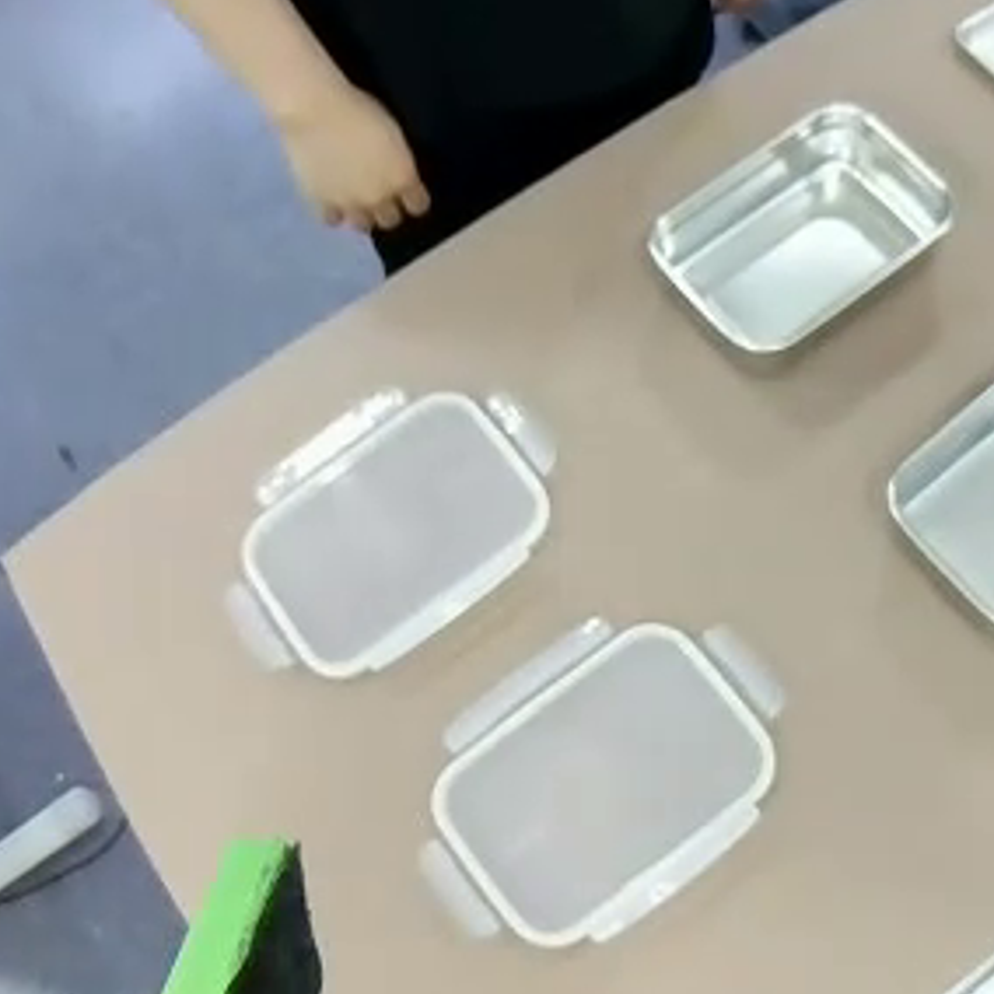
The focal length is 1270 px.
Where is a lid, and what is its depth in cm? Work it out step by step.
Position in the image: (614, 768)
Edge pixels: (518, 677), (684, 884)
Apparent span = √((684 − 518)² + (884 − 677)²) = 265 px
True span ≈ 16.0 cm
Depth = focal length × true span ÷ apparent span = 1270 × 16.0 ÷ 265 = 76.7 cm
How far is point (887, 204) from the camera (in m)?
0.862
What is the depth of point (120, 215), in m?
2.001
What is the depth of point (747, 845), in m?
0.724
